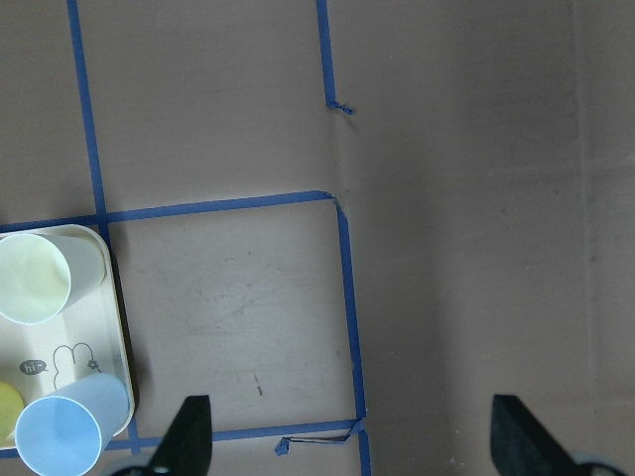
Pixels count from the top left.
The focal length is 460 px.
What's the depth of the pale green cup at (34, 279) in this frame, in millimeters? Tell me briefly. -> Somewhere near 467 mm.
Compute the depth of the spot at (263, 208) in camera coordinates. I need it in millimeters. Tell me briefly. -> 461 mm, roughly.
Need depth of the spot at (249, 203) from the camera. I need it in millimeters. Tell me briefly. -> Maybe 461 mm.
In the actual world, the spot at (543, 292) is how far from the blue cup at (65, 437), in millimeters? Tell me briefly. -> 495 mm or so.
Based on this photo, what's the distance between the pale green cup at (34, 279) and the spot at (264, 411), in millimeters? Tell me briefly. -> Looks like 272 mm.
